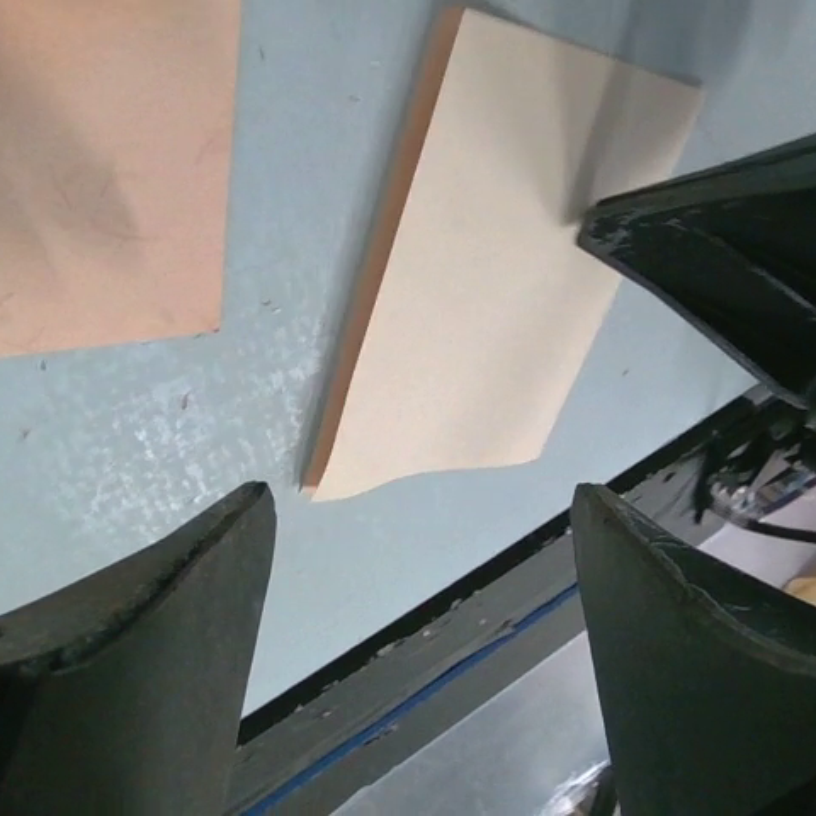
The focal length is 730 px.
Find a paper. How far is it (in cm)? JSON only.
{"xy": [548, 128], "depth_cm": 19.5}
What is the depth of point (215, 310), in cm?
16.8
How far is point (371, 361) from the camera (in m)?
0.21
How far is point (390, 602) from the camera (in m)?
0.30
